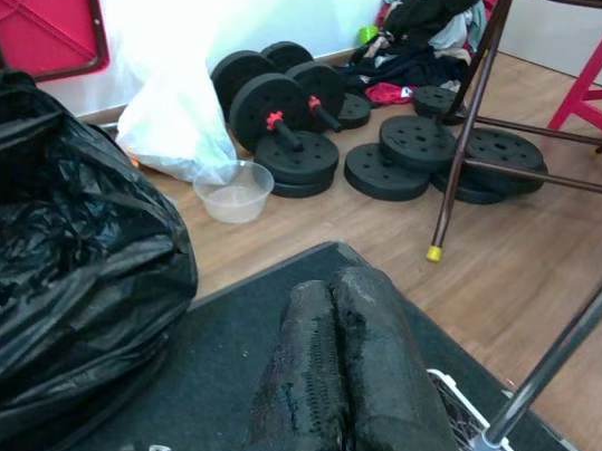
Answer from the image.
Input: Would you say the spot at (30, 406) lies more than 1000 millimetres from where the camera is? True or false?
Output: False.
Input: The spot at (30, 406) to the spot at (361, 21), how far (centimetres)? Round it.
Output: Approx. 154 centimetres.
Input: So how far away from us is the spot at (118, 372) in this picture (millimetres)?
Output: Approx. 564 millimetres.
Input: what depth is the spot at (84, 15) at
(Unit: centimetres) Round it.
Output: Approx. 95 centimetres.
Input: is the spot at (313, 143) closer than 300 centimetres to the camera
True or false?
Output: True.
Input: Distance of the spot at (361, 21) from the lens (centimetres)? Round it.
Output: Approx. 161 centimetres.
